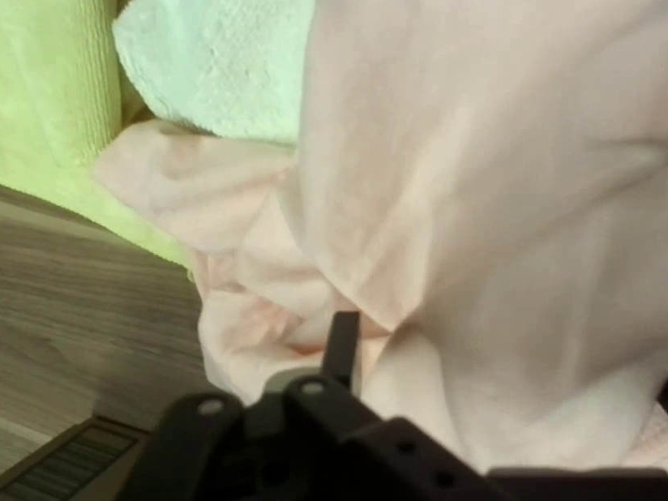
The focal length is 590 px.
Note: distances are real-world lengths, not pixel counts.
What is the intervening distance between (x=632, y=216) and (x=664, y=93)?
1.13 inches

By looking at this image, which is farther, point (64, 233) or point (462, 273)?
point (64, 233)

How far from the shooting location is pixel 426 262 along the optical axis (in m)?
0.167

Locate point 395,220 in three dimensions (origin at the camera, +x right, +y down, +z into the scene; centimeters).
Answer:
(1.8, -0.9, 17.0)

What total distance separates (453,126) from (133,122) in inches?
7.41

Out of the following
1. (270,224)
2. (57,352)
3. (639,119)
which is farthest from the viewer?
(57,352)

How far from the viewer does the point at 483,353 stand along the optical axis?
0.156 metres

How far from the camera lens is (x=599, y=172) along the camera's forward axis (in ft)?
0.455

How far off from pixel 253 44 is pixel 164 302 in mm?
185

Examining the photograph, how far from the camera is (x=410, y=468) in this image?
0.284 feet

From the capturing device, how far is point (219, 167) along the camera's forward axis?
0.829 feet

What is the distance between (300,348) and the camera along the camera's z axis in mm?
225

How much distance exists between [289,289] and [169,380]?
188 millimetres

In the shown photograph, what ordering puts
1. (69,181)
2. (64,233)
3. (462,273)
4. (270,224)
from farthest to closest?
(64,233) > (69,181) > (270,224) > (462,273)

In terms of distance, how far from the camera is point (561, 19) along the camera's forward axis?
133mm

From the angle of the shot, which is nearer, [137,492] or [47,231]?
[137,492]

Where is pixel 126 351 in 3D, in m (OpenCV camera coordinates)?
(-0.127, 0.063, 0.383)

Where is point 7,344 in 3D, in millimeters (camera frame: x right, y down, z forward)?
(-219, 63, 427)

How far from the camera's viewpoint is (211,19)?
0.738ft

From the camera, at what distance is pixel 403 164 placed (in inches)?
6.46

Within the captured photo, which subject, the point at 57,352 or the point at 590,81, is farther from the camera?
the point at 57,352

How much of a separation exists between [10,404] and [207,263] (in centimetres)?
25.1

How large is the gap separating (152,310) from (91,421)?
0.098 m
